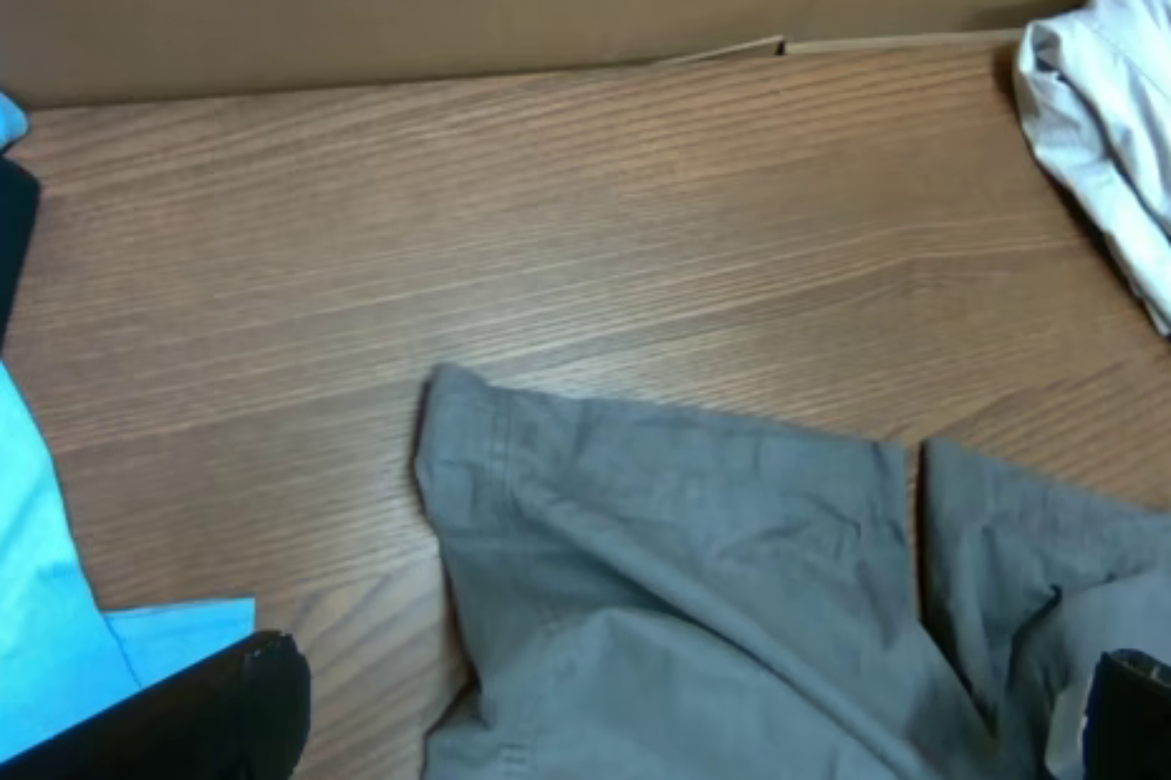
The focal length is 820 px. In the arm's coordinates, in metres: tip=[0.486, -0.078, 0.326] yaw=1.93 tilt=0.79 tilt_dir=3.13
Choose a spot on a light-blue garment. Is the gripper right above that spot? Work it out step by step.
Light-blue garment: pixel (23, 662)
Going straight down, the gripper lands at: (458, 625)
Gap right in the picture ~ -0.170 m
Gap up in the picture ~ -0.016 m
Picture right, in the arm's axes = (cos(yaw), sin(yaw)) = (cos(1.93), sin(1.93)) = (-0.352, 0.936)
Picture up, in the arm's axes = (-sin(yaw), cos(yaw)) = (-0.936, -0.352)
Move = gap right * picture right + gap up * picture up = -0.170 * (-0.352, 0.936) + (-0.016) * (-0.936, -0.352) = (0.075, -0.153) m
Target = tip + move = (0.486, -0.078) + (0.075, -0.153) = (0.561, -0.231) m
Distance to move = sqrt(0.075**2 + (-0.153)**2) = 0.170 m
Lined up (within 0.02 m)? 0.170 >= 0.02, so no
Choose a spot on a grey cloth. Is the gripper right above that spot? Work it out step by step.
Grey cloth: pixel (725, 697)
Going straight down, the gripper lands at: (458, 625)
Gap right in the picture ~ 0.137 m
Gap up in the picture ~ -0.036 m
Picture right, in the arm's axes = (cos(yaw), sin(yaw)) = (cos(1.93), sin(1.93)) = (-0.352, 0.936)
Picture up, in the arm's axes = (-sin(yaw), cos(yaw)) = (-0.936, -0.352)
Move = gap right * picture right + gap up * picture up = 0.137 * (-0.352, 0.936) + (-0.036) * (-0.936, -0.352) = (-0.015, 0.141) m
Target = tip + move = (0.486, -0.078) + (-0.015, 0.141) = (0.471, 0.063) m
Distance to move = sqrt((-0.015)**2 + 0.141**2) = 0.142 m
Lined up (within 0.02 m)? 0.142 >= 0.02, so no
